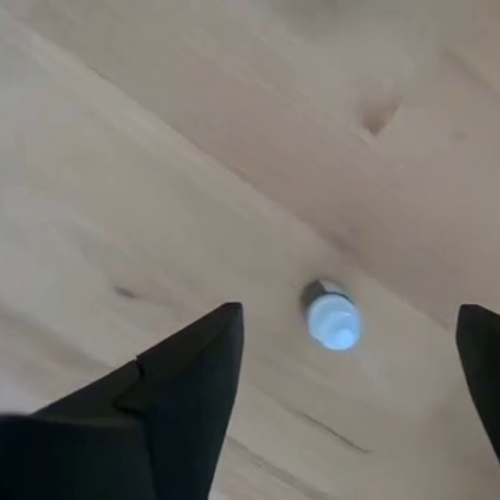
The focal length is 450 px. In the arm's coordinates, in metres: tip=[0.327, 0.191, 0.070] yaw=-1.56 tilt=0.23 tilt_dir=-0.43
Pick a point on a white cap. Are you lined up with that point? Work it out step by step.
White cap: pixel (332, 314)
Going straight down, the gripper lands at: (319, 263)
Offset right in the picture ≈ 0.001 m
Offset up in the picture ≈ -0.011 m
Picture right, in the arm's axes = (cos(yaw), sin(yaw)) = (cos(-1.56), sin(-1.56)) = (0.011, -1.000)
Picture up, in the arm's axes = (-sin(yaw), cos(yaw)) = (1.000, 0.011)
Move = offset right × picture right + offset up × picture up = 0.001 × (0.011, -1.000) + (-0.011) × (1.000, 0.011) = (-0.011, -0.001) m
New position = tip + move = (0.327, 0.191) + (-0.011, -0.001) = (0.316, 0.190) m
Length of the move = √((-0.011)² + (-0.001)²) = 0.011 m
Lined up (within 0.02 m)? 0.011 < 0.02, so yes
